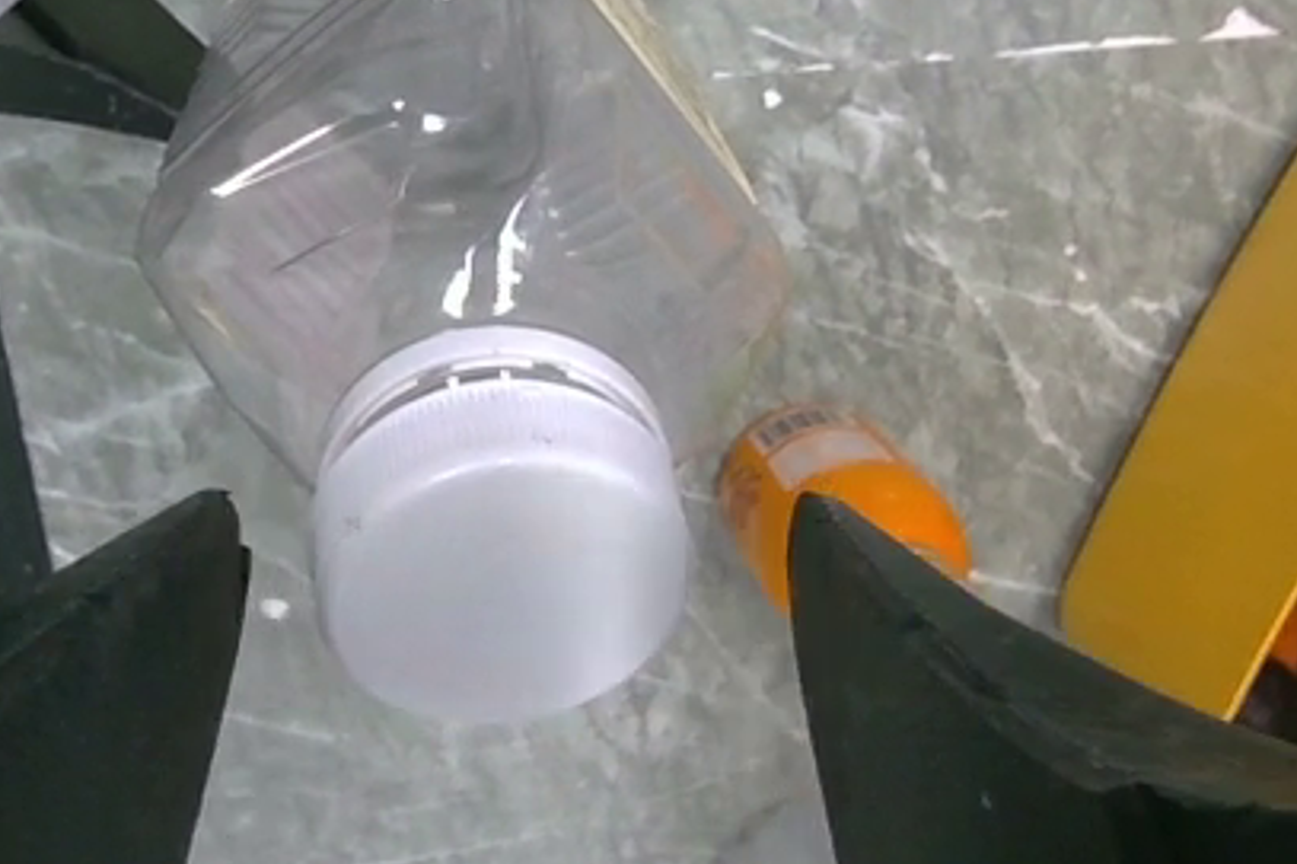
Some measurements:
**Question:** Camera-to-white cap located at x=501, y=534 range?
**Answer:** 125 mm or so.

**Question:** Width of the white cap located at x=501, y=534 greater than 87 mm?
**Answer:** nope

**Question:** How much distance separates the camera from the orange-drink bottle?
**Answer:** About 403 mm from the camera.

